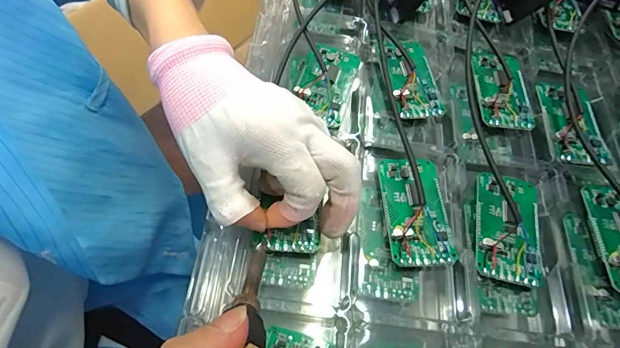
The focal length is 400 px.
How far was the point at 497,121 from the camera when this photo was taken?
0.978 ft

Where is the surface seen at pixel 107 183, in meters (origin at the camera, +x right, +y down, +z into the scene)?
(-0.138, 0.006, 0.269)

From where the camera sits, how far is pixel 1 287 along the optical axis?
0.185 metres

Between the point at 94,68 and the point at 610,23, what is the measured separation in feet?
1.457

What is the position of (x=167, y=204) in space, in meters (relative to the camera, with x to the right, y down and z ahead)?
(-0.115, 0.025, 0.319)

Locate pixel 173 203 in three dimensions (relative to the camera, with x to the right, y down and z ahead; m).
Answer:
(-0.114, 0.025, 0.330)

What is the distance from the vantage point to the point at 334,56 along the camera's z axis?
12.29 inches

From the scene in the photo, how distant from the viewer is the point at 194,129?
208mm

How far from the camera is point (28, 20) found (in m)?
0.215

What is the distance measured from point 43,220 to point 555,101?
1.153 ft

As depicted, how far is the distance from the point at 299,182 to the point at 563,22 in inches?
12.69

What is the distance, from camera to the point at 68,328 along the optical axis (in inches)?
10.52

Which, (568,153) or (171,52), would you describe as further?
(568,153)

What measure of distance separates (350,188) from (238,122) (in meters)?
0.069

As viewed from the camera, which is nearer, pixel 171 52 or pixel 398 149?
pixel 171 52

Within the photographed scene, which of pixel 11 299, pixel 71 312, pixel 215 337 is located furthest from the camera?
pixel 71 312

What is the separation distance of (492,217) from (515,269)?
35mm

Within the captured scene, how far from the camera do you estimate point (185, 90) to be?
0.211 metres

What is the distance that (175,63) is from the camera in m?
0.214

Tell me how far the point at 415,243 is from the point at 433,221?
0.81 inches

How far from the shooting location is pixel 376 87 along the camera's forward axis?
315mm

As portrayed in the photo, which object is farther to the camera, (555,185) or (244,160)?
(555,185)

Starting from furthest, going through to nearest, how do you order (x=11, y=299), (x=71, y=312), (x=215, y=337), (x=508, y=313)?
(x=71, y=312)
(x=508, y=313)
(x=11, y=299)
(x=215, y=337)
